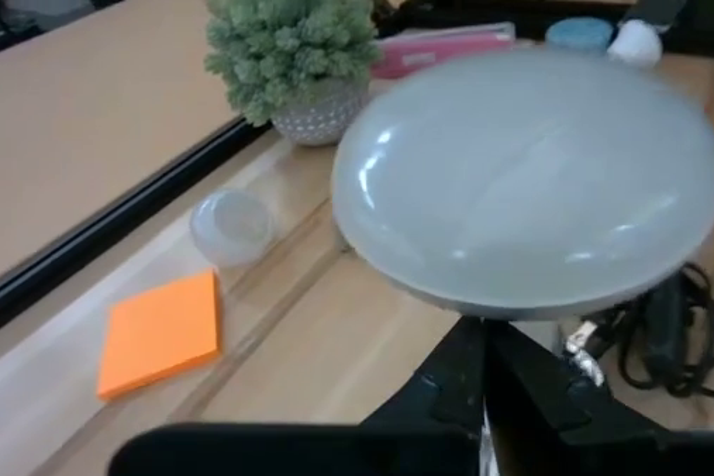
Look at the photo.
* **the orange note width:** 76 mm
